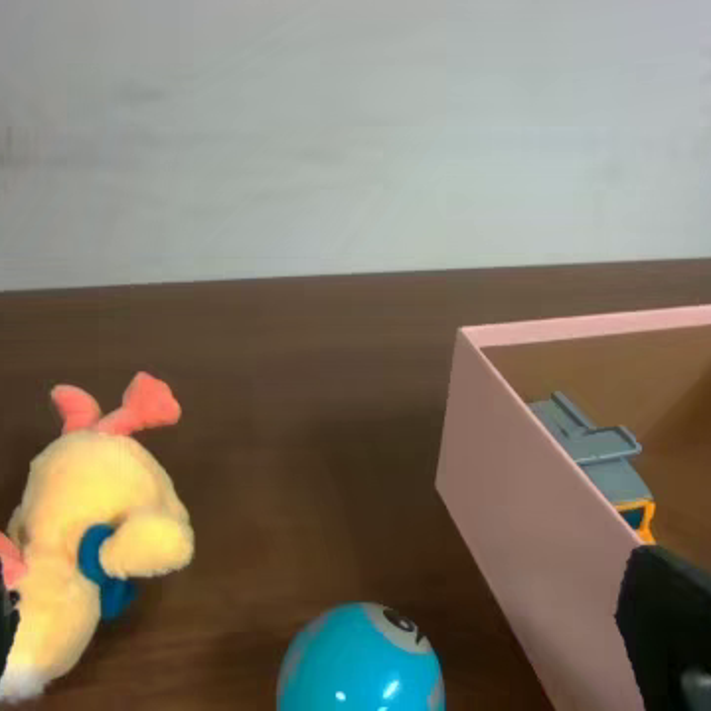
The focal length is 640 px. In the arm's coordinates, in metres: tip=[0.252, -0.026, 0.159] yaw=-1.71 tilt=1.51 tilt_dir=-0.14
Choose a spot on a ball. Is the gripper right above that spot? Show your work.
Ball: at (362, 662)
Going straight down, the gripper lands: below the image
Offset right in the image ≈ 0.015 m
Offset up in the image ≈ 0.066 m
Image right, in the arm's axes = (cos(yaw), sin(yaw)) = (cos(-1.71), sin(-1.71)) = (-0.139, -0.990)
Image up, in the arm's axes = (-sin(yaw), cos(yaw)) = (0.990, -0.139)
Move = offset right * image right + offset up * image up = 0.015 * (-0.139, -0.990) + 0.066 * (0.990, -0.139) = (0.063, -0.024) m
Goal = tip + move = (0.252, -0.026) + (0.063, -0.024) = (0.315, -0.050) m
Distance to move = sqrt(0.063^2 + (-0.024)^2) = 0.067 m
Lined up (within 0.02 m)? 0.067 >= 0.02, so no
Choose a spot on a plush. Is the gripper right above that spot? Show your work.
Plush: at (97, 524)
Going straight down, the gripper lands: below the image
Offset right in the image ≈ -0.092 m
Offset up in the image ≈ 0.132 m
Image right, in the arm's axes = (cos(yaw), sin(yaw)) = (cos(-1.71), sin(-1.71)) = (-0.139, -0.990)
Image up, in the arm's axes = (-sin(yaw), cos(yaw)) = (0.990, -0.139)
Move = offset right * image right + offset up * image up = -0.092 * (-0.139, -0.990) + 0.132 * (0.990, -0.139) = (0.143, 0.073) m
Goal = tip + move = (0.252, -0.026) + (0.143, 0.073) = (0.395, 0.047) m
Distance to move = sqrt(0.143^2 + 0.073^2) = 0.161 m
Lined up (within 0.02 m)? 0.161 >= 0.02, so no
